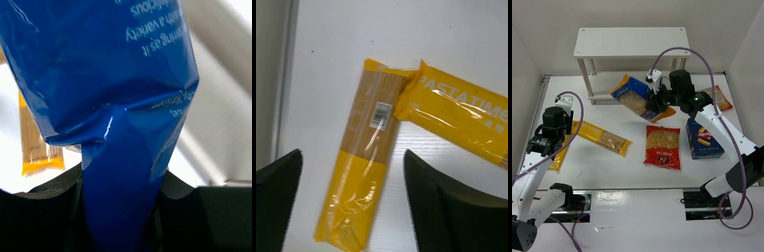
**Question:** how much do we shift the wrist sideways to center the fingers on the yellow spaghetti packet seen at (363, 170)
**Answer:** 1.0 cm to the right

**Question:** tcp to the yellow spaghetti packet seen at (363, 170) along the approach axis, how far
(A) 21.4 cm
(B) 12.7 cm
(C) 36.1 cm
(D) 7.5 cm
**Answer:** D

